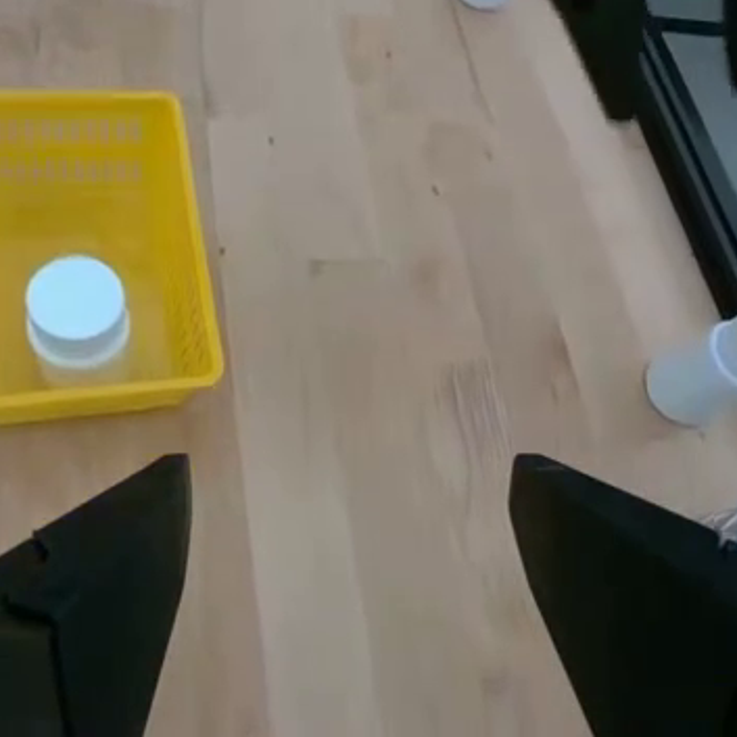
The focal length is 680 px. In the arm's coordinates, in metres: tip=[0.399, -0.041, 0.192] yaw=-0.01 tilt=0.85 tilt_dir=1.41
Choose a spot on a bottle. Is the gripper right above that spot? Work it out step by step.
Bottle: pixel (712, 374)
Going straight down, the gripper lands at: (226, 624)
Gap right in the image ≈ 0.233 m
Gap up in the image ≈ 0.115 m
Image right, in the arm's axes = (cos(yaw), sin(yaw)) = (cos(-0.01), sin(-0.01)) = (1.000, -0.010)
Image up, in the arm's axes = (-sin(yaw), cos(yaw)) = (0.010, 1.000)
Move = gap right × image right + gap up × image up = 0.233 × (1.000, -0.010) + 0.115 × (0.010, 1.000) = (0.234, 0.113) m
Target = tip + move = (0.399, -0.041) + (0.234, 0.113) = (0.633, 0.072) m
Length of the move = √(0.234² + 0.113²) = 0.260 m
Lined up (within 0.02 m)? 0.260 ≥ 0.02, so no
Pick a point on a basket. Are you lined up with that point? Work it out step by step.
Basket: pixel (55, 170)
Going straight down, the gripper lands at: (226, 624)
Gap right in the image ≈ -0.095 m
Gap up in the image ≈ 0.202 m
Image right, in the arm's axes = (cos(yaw), sin(yaw)) = (cos(-0.01), sin(-0.01)) = (1.000, -0.010)
Image up, in the arm's axes = (-sin(yaw), cos(yaw)) = (0.010, 1.000)
Move = gap right × image right + gap up × image up = -0.095 × (1.000, -0.010) + 0.202 × (0.010, 1.000) = (-0.093, 0.203) m
Target = tip + move = (0.399, -0.041) + (-0.093, 0.203) = (0.306, 0.162) m
Length of the move = √((-0.093)² + 0.203²) = 0.223 m
Lined up (within 0.02 m)? 0.223 ≥ 0.02, so no
